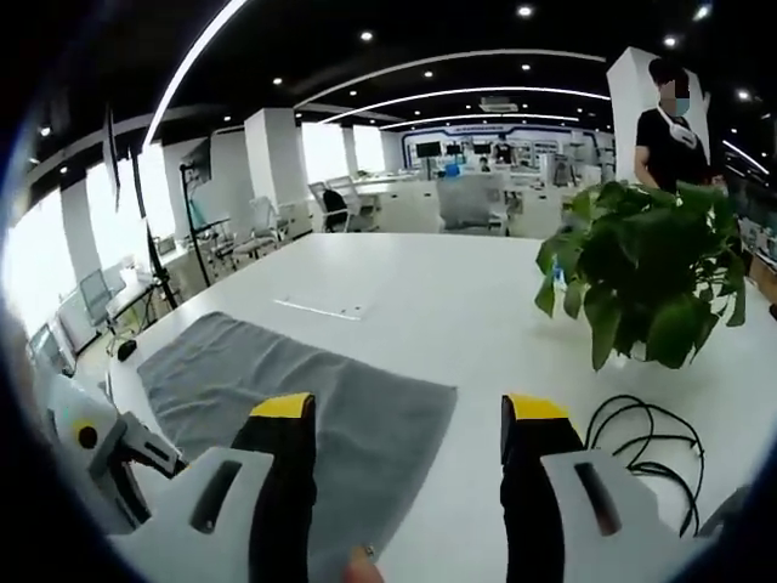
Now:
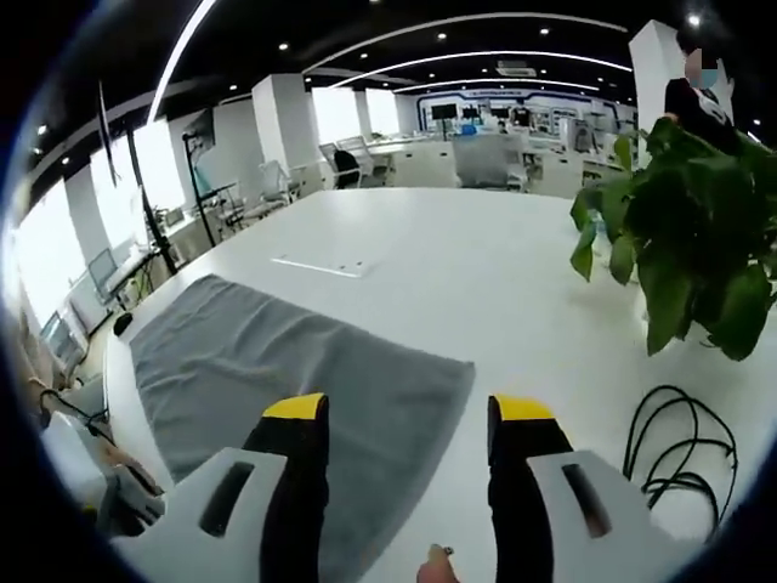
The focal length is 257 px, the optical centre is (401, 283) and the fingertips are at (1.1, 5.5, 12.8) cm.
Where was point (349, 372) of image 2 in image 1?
[358, 397]
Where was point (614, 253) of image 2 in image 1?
[568, 294]
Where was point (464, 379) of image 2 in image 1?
[449, 400]
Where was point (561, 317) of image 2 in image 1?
[527, 349]
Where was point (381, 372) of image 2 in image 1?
[384, 396]
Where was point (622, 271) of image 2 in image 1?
[572, 308]
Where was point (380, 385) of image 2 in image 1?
[383, 406]
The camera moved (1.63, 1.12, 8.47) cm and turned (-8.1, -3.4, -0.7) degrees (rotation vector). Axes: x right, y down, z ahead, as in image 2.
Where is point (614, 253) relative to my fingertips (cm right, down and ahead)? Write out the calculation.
In image 1: (568, 294)
Lens distortion: too large to triangulate
Estimated depth ≈ 21.2 cm
Right of the camera ≈ 23.8 cm
Down from the camera ≈ -3.4 cm
Offset = (right, down, depth) − fingertips = (23.8, -3.4, 21.2) − (1.1, 5.5, 12.8) = (22.7, -8.9, 8.4) cm
If I closed now, would that point be between the fingertips? no
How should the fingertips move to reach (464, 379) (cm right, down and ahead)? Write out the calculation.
In image 1: (449, 400)
Lens distortion: too large to triangulate
Estimated depth ≈ 25.3 cm
Right of the camera ≈ 6.6 cm
Down from the camera ≈ 10.1 cm
Offset = (right, down, depth) − fingertips = (6.6, 10.1, 25.3) − (1.1, 5.5, 12.8) = (5.5, 4.6, 12.5) cm
If I closed now, would that point be between the fingertips? no
